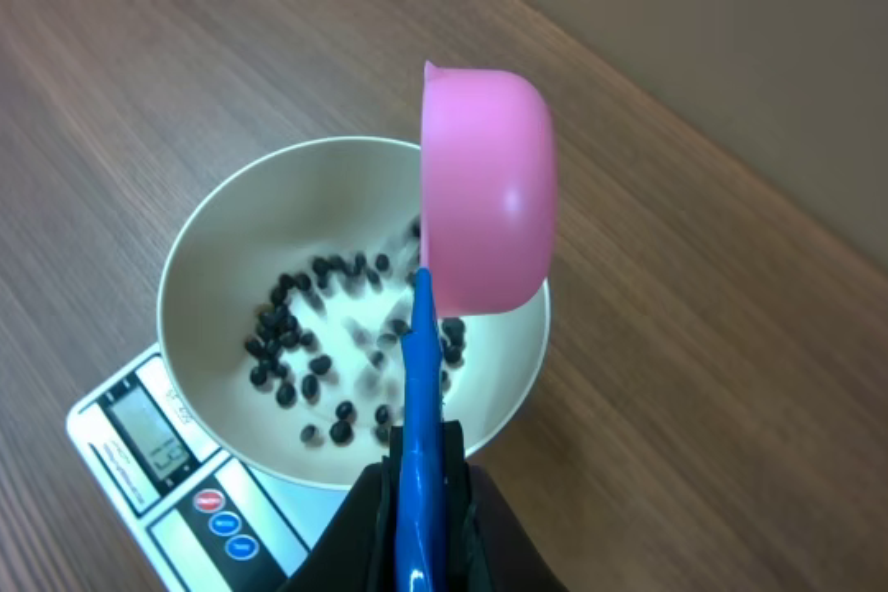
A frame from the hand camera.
A grasp on the display requires a jaw opening of about 20 mm.
In this image, the depth of the pink scoop is roughly 128 mm.
